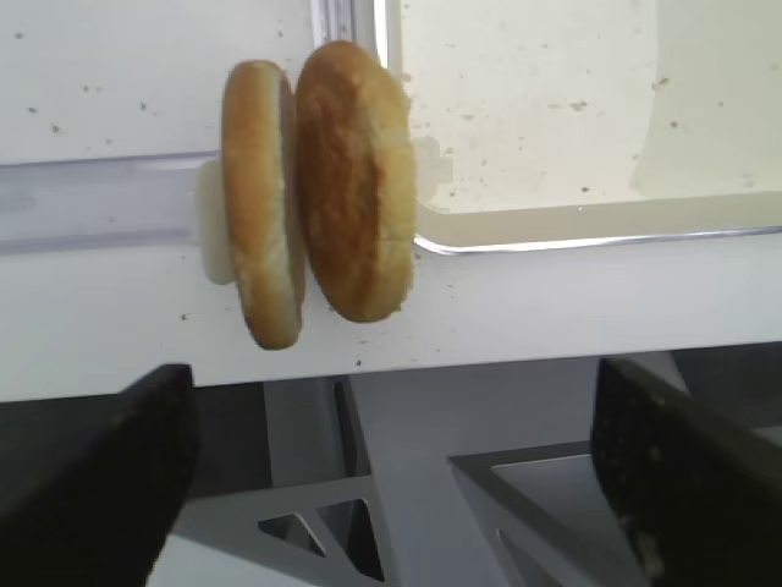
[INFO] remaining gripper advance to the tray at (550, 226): 122 mm
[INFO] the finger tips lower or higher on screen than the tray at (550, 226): lower
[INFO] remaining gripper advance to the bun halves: 91 mm
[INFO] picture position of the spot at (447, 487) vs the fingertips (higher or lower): lower
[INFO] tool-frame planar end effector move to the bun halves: 23 mm left, then 19 mm up
